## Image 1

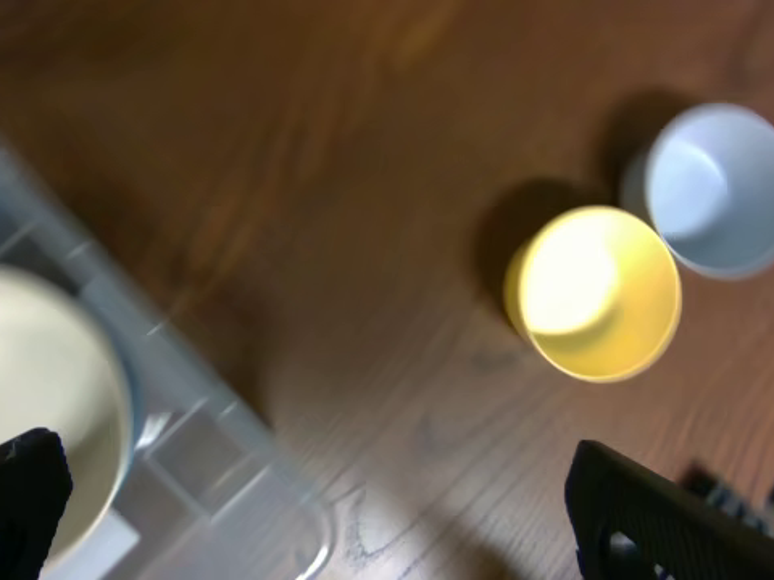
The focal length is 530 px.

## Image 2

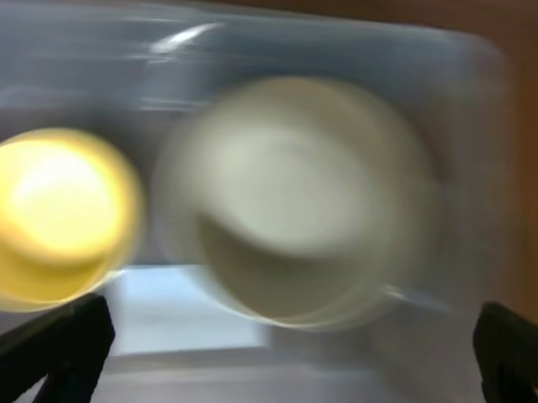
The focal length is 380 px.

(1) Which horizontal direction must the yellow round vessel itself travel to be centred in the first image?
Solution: left
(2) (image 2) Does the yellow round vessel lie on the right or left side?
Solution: left
